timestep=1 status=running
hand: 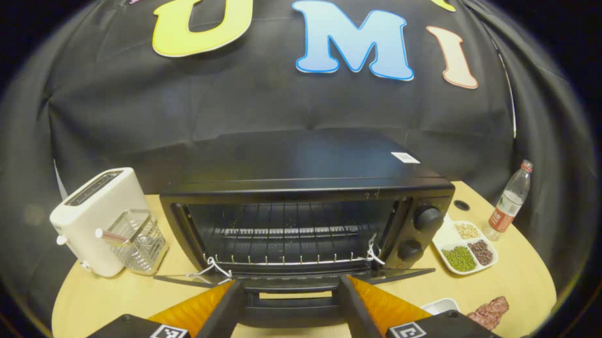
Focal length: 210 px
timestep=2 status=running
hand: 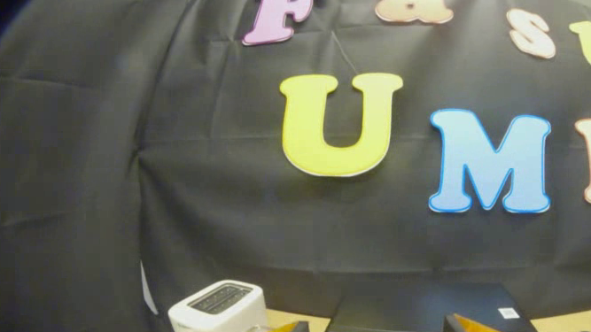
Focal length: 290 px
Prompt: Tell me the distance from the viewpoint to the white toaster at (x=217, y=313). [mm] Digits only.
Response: 460

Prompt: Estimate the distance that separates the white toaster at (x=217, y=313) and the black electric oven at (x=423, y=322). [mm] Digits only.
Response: 374

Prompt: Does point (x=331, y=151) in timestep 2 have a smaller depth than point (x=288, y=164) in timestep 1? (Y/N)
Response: N

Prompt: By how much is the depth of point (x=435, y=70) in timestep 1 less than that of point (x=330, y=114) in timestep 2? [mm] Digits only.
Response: 294

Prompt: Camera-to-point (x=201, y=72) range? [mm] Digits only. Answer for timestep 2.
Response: 887

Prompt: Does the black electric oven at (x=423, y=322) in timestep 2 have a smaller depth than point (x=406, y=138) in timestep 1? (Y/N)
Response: Y

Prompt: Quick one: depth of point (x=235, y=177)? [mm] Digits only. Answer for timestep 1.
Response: 219

